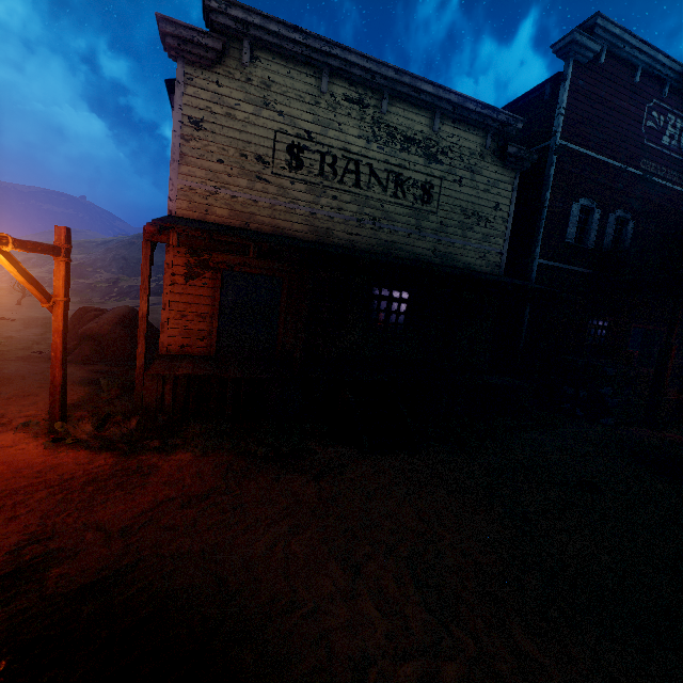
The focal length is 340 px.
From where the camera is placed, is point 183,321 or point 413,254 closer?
point 183,321

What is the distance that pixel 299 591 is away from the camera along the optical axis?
321 cm

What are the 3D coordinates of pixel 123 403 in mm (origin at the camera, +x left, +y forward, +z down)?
(4601, 7199, 1316)

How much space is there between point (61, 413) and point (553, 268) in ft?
47.7

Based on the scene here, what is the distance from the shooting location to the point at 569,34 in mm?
10938

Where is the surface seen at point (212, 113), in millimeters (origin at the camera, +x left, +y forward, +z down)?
(2980, 7914, -5280)

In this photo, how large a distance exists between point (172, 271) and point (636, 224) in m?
16.9

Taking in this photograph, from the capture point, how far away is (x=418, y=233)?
10148mm

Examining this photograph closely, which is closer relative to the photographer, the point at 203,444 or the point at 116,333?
the point at 203,444

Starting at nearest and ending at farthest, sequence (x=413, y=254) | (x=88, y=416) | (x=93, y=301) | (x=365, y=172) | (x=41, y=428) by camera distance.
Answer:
(x=41, y=428) → (x=88, y=416) → (x=365, y=172) → (x=413, y=254) → (x=93, y=301)

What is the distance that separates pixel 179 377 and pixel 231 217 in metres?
4.11

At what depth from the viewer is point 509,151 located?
1048 centimetres

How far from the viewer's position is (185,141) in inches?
307

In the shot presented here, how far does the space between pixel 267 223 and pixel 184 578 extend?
7549 mm

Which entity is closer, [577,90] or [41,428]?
[41,428]

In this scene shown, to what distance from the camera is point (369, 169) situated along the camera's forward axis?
938 centimetres

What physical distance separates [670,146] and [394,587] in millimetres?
19118

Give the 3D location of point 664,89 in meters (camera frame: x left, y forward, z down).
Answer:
(-12.24, 12.95, -9.57)

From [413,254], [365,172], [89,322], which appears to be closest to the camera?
[365,172]

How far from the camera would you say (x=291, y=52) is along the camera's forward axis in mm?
8188

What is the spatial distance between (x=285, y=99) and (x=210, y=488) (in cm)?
878

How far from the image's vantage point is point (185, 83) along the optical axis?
7.64 m

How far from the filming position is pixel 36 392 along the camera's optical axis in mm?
7531
